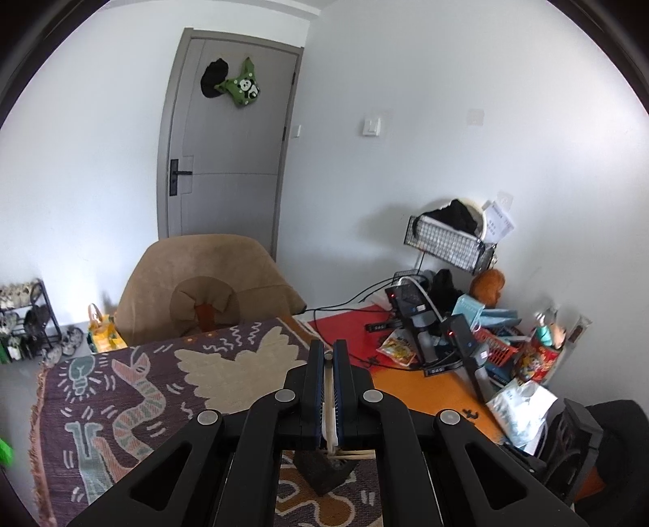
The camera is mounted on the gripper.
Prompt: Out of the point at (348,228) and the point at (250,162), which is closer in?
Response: the point at (348,228)

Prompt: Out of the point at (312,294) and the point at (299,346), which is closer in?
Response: the point at (299,346)

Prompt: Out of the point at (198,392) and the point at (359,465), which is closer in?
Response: the point at (359,465)

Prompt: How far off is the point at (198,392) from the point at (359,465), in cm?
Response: about 30.4 cm

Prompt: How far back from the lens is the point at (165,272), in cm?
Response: about 59.3 cm

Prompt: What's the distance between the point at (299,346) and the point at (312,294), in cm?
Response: about 99.5 cm

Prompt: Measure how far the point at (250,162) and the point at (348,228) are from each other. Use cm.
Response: about 87.3 cm

